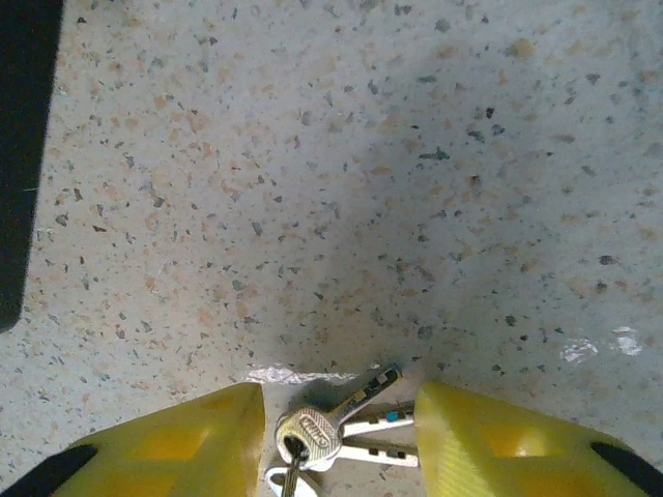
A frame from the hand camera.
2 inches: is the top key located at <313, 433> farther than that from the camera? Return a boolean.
True
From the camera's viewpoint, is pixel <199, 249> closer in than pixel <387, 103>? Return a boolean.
False
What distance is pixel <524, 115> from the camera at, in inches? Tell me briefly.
I'd estimate 2.9 inches.
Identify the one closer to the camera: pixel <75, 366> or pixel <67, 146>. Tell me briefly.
Looks like pixel <67, 146>.
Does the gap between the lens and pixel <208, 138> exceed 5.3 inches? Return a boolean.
False
